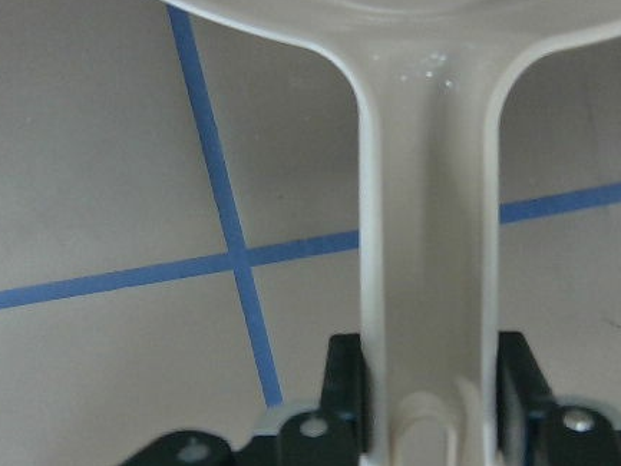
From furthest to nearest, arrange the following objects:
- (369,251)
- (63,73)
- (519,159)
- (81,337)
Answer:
(81,337), (63,73), (519,159), (369,251)

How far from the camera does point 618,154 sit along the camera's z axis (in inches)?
12.37

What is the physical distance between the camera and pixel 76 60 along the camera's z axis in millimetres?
348

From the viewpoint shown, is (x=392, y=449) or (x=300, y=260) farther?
(x=300, y=260)

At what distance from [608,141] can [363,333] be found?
222 millimetres

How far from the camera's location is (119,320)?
1.240ft

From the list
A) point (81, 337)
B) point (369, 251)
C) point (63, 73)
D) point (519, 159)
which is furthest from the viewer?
point (81, 337)

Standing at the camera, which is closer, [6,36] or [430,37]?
[430,37]

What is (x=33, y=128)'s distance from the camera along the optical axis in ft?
1.181

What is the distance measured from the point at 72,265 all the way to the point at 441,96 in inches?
10.74

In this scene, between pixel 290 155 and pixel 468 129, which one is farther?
pixel 290 155

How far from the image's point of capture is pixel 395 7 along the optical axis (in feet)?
0.672

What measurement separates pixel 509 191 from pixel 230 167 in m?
0.142

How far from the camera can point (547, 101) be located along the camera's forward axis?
314 millimetres

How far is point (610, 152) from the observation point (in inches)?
12.39

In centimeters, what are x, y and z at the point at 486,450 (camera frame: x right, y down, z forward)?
(3.9, 4.8, 14.6)

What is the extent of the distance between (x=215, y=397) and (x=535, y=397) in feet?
0.921

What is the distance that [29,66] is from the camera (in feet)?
1.157

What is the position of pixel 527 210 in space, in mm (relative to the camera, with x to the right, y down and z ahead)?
(108, -11, 328)

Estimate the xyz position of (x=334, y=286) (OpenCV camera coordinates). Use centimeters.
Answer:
(1.3, 2.8, 35.3)

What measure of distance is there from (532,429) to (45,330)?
0.326m

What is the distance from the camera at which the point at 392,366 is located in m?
0.155

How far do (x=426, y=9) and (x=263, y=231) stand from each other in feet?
0.574
